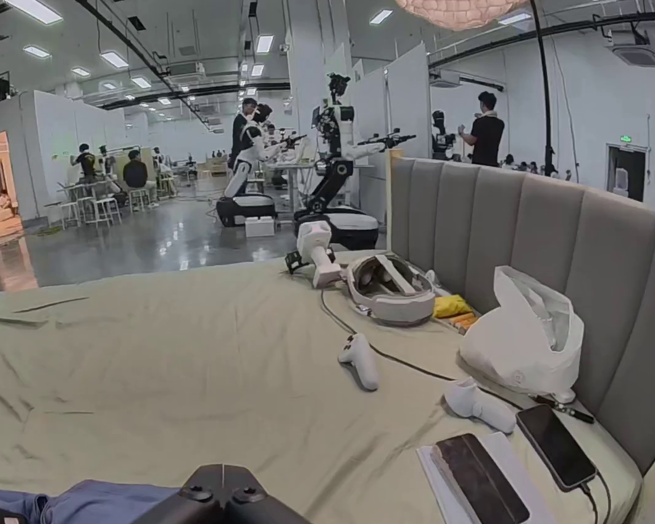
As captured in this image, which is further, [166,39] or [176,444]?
[166,39]

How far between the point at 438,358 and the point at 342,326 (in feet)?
0.754

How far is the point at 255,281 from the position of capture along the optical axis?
1.060m

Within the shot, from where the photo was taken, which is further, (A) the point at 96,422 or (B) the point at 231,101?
(B) the point at 231,101

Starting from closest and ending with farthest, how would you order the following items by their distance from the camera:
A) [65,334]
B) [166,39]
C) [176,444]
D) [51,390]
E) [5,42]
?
[176,444] < [51,390] < [65,334] < [5,42] < [166,39]

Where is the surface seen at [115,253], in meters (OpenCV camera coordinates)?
(-2.311, -0.157, 3.389)

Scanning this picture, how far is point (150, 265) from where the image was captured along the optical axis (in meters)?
2.944

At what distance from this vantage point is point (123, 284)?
3.325 feet

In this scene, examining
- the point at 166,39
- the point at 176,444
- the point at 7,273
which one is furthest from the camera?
the point at 166,39

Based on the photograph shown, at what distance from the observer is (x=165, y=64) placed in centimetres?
656.3

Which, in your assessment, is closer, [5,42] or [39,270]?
[39,270]

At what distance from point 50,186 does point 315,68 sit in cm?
557.8

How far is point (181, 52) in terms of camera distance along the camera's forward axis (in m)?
6.586

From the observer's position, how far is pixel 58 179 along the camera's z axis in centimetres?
557.1

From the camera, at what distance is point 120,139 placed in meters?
6.145

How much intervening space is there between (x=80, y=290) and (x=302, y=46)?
20.322ft

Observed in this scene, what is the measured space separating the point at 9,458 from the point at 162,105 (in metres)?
7.619

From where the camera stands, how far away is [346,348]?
657 millimetres

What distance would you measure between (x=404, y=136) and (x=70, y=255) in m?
3.839

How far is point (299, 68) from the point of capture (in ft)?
18.943

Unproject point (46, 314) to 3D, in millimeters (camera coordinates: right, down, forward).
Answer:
(-803, 131, 776)

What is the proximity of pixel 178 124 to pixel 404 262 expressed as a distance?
702.9 centimetres

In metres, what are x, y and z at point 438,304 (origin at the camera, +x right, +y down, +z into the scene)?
(0.276, 0.095, 0.847)
